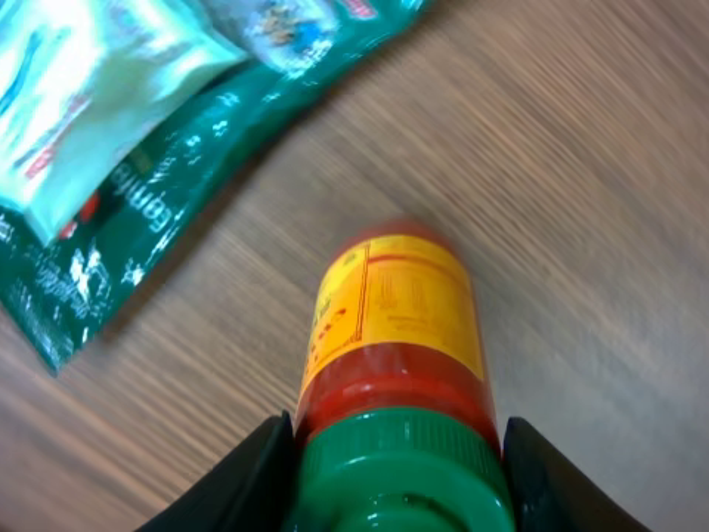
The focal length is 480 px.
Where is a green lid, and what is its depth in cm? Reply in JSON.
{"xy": [399, 467], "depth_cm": 7.2}
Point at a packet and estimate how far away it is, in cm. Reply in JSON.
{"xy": [62, 285], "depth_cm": 23.2}
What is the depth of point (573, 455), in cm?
25.5
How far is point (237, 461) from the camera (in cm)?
7.2
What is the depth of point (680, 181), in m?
0.211
